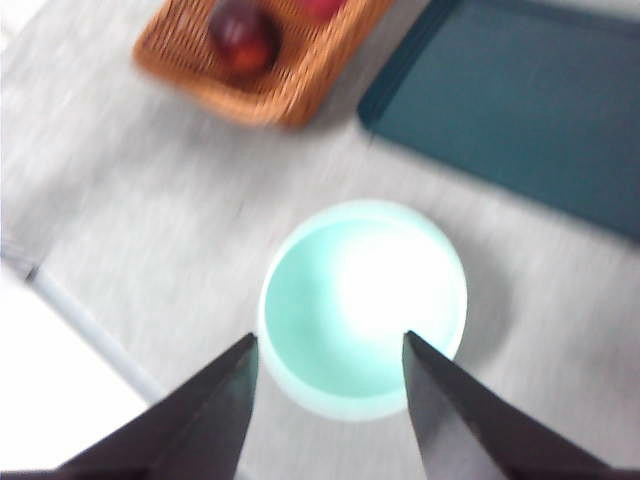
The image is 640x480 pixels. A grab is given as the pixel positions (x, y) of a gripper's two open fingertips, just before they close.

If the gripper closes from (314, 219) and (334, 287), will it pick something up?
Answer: Yes

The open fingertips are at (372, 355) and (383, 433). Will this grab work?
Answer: Yes

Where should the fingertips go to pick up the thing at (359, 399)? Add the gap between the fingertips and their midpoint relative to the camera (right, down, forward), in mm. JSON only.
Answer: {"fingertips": [[295, 403], [345, 341]], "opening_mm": 47, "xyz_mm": [-4, 81, 272]}

